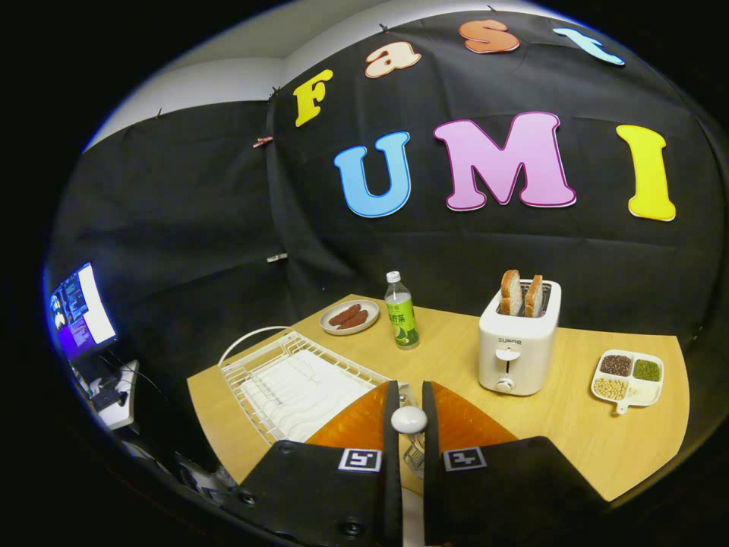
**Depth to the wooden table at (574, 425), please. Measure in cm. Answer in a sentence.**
The range from the camera to the wooden table at (574, 425) is 19.3 centimetres.

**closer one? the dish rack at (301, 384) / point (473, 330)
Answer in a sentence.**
Comparing how far the dish rack at (301, 384) and point (473, 330) are from the camera, the nearer is the dish rack at (301, 384).

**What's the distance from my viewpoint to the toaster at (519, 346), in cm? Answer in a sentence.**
The camera sees the toaster at (519, 346) at a depth of 28.2 centimetres.

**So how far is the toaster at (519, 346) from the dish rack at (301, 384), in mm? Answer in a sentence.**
The real-world distance between the toaster at (519, 346) and the dish rack at (301, 384) is approximately 443 millimetres.

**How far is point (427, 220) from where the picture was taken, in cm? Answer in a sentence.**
In this image, the depth of point (427, 220) is roughly 69.4 centimetres.

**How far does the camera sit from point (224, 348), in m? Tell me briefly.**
Looking through the camera, point (224, 348) is about 0.969 metres away.

